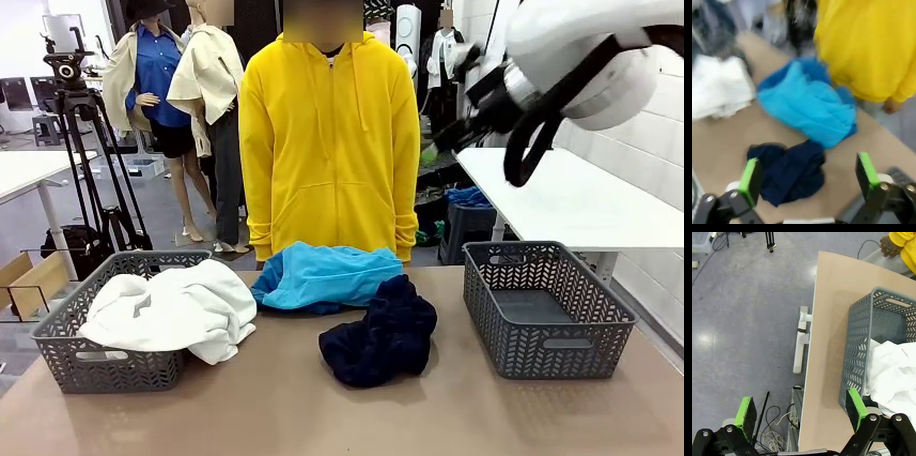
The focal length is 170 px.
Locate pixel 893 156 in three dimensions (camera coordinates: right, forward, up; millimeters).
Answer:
(274, 464, -139)

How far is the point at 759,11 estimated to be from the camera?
7.249 feet

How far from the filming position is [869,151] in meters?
0.484

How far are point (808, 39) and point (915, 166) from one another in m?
1.875

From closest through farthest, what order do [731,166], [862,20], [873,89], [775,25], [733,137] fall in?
[862,20] → [731,166] → [733,137] → [873,89] → [775,25]

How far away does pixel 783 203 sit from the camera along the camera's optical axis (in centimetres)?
44.6

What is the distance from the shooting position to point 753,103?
0.604 metres

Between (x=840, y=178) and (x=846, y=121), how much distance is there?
16.7cm

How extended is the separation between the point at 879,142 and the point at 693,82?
71.1cm

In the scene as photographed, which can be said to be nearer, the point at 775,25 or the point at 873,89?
the point at 873,89

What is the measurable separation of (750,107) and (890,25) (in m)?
0.533

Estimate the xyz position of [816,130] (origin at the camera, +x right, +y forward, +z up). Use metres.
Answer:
(0.033, 0.463, -0.052)

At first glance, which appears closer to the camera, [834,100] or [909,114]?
[834,100]

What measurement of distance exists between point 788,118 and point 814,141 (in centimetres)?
10.0

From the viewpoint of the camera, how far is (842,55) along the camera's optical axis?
59.7cm

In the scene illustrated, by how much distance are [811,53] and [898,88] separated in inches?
56.64

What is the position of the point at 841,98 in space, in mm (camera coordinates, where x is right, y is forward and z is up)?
(126, 558, 45)

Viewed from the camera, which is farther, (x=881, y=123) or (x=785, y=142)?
(x=881, y=123)

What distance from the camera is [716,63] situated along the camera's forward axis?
546 mm

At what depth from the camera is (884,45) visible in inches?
17.99

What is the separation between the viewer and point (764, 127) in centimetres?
55.9

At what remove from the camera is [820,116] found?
17.74 inches

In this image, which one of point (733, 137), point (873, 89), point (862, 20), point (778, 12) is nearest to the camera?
point (862, 20)
